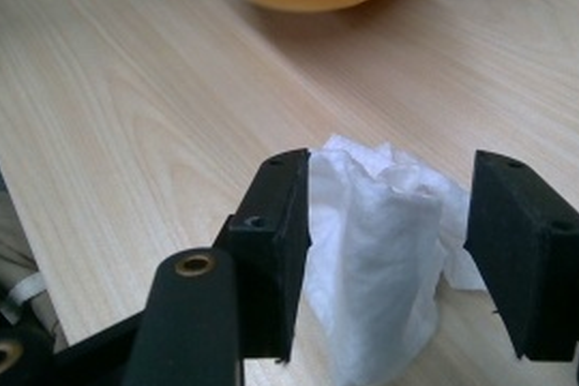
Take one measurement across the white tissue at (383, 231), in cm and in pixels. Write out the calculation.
True span ≈ 7.8 cm
Edges: (369, 149), (406, 365)
Span in pixels = √((406 - 369)² + (365 - 149)²) = 219 px
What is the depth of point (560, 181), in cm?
17.4
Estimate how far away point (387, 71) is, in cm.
22.1
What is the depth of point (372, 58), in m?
0.227
